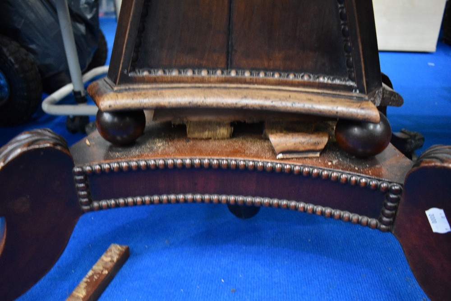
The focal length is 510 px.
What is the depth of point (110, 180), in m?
0.666
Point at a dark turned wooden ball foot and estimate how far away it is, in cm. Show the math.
Pixel: (363, 136)
Endpoints: (335, 136), (391, 136)
Size in pixels = 391 - 335 = 56 px
True size ≈ 6.8 cm
Distance from the camera = focal length * true size / size in pixels = 510 * 6.8 / 56 = 61.9 cm
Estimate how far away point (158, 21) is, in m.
0.628
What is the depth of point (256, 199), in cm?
66.9
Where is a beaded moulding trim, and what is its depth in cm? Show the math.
Pixel: (249, 201)
Endpoints: (75, 178), (400, 196)
Size in pixels = sqrt((400 - 75)^2 + (196 - 178)^2) = 325 px
True size ≈ 41.0 cm
Distance from the camera = focal length * true size / size in pixels = 510 * 41.0 / 325 = 64.3 cm
